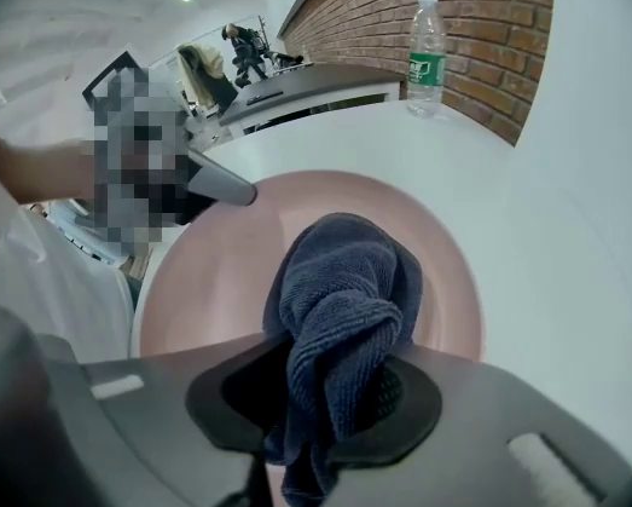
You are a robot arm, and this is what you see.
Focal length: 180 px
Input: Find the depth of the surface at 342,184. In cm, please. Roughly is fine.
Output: 16cm
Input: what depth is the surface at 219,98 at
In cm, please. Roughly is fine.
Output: 76cm
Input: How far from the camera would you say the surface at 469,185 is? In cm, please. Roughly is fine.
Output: 17cm
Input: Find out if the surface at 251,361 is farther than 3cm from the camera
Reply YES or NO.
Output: YES
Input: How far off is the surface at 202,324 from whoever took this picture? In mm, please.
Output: 154mm
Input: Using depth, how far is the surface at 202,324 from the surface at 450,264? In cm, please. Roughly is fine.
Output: 21cm
